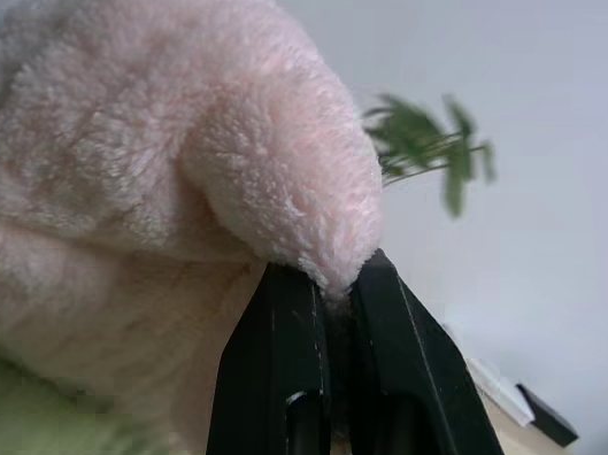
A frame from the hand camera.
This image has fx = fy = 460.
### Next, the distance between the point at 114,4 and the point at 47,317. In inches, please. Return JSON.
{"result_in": 2.7}

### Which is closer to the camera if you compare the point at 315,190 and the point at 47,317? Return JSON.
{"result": "point at 315,190"}

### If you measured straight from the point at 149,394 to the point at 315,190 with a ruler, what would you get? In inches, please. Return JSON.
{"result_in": 2.8}

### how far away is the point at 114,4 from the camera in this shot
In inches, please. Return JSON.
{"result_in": 2.9}

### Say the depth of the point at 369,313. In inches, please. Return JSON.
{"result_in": 2.7}

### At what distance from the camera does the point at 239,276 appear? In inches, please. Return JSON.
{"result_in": 3.5}

